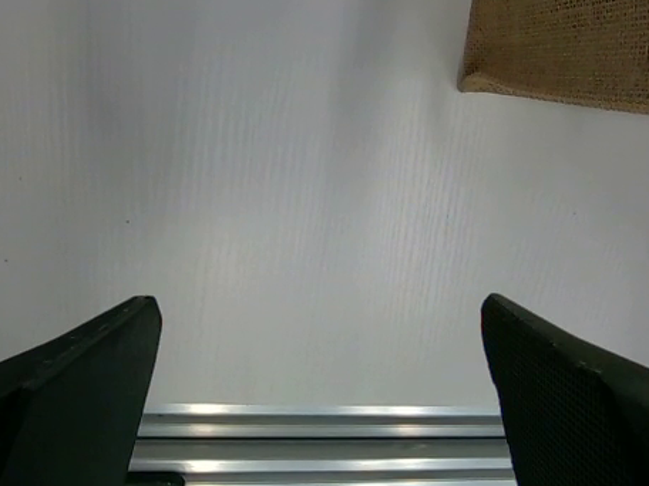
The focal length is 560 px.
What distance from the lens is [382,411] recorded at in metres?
0.378

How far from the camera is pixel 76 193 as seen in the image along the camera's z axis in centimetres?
29.8

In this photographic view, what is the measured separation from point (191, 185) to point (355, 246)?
0.337 ft

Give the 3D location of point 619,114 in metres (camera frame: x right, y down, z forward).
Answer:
(0.182, -0.079, 0.343)

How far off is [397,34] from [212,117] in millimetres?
111

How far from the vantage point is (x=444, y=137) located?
12.84 inches

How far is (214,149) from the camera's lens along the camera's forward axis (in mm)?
304

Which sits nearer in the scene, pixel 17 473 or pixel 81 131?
pixel 17 473

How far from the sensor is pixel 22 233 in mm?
299

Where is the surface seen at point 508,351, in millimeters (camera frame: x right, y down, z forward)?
(42, 25, 129)

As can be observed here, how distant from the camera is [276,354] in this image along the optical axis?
0.349 metres

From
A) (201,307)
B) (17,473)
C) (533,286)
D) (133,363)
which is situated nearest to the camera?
(17,473)

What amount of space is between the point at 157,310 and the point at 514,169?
25.7 centimetres

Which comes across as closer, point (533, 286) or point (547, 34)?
point (547, 34)

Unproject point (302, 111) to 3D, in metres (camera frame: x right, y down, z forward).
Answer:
(-0.012, -0.073, 0.307)

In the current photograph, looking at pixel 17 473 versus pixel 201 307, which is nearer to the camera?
pixel 17 473

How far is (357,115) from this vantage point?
31.3cm

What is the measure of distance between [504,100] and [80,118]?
237mm

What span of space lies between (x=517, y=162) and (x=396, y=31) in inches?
4.29

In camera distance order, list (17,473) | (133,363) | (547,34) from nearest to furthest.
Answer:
(17,473)
(133,363)
(547,34)

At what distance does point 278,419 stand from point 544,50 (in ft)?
0.878

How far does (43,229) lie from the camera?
0.986 ft

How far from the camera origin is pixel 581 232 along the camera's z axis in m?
0.362
